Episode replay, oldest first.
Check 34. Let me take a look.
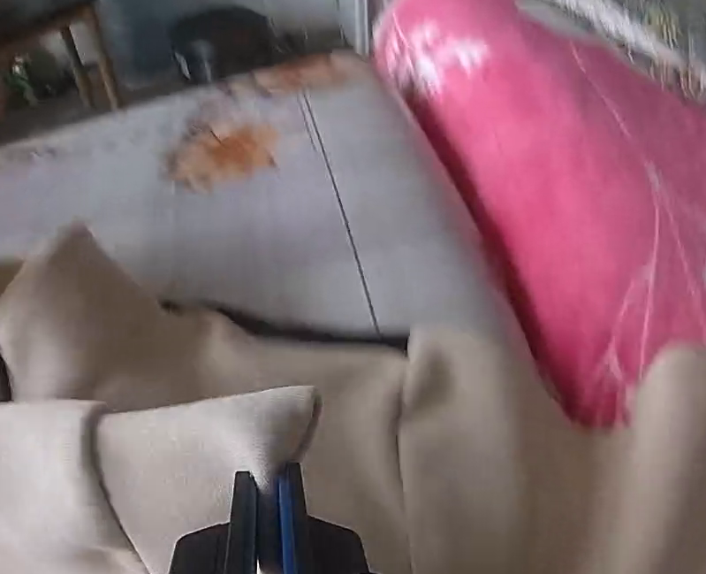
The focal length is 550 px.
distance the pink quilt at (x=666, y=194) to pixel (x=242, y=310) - 25.7 cm
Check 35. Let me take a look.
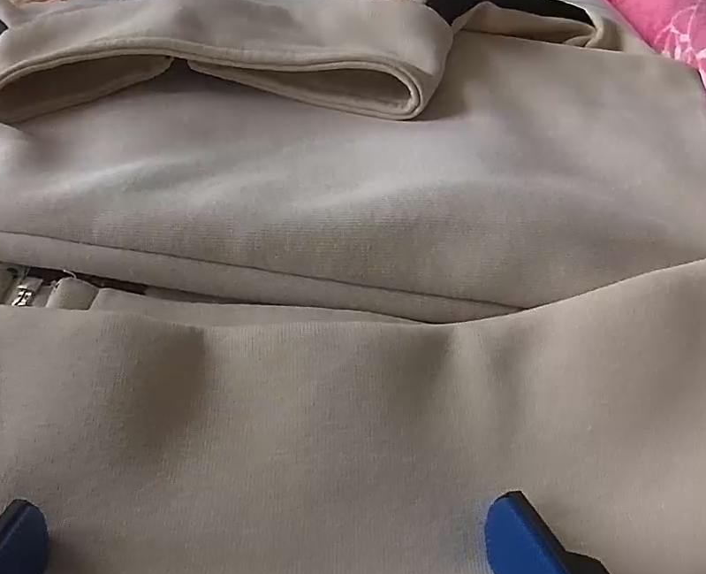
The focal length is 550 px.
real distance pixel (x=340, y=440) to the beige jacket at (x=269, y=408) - 1.8 cm
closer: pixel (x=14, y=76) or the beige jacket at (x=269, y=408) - The beige jacket at (x=269, y=408)
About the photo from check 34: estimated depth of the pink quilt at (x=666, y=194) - 28.5 cm
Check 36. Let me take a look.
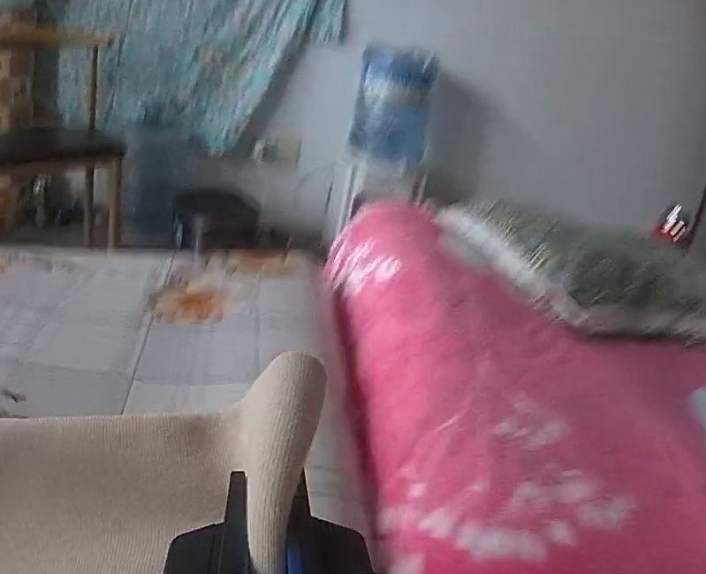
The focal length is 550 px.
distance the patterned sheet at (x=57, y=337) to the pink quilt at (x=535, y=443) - 40.3 cm
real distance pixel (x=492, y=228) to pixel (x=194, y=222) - 109.4 cm
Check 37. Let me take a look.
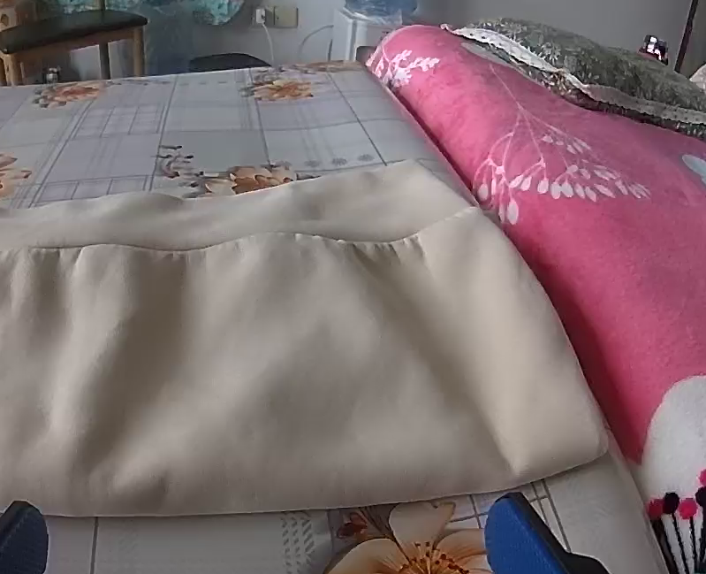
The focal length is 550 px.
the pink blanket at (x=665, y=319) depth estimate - 30.8 cm
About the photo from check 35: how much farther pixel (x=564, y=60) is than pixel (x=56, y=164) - 6.6 cm
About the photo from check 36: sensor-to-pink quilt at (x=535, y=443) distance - 36.7 cm
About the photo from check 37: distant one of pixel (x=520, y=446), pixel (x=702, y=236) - Pixel (x=702, y=236)
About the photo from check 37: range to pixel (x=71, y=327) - 23.7 cm
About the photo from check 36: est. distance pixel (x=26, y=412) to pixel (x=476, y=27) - 189.8 cm
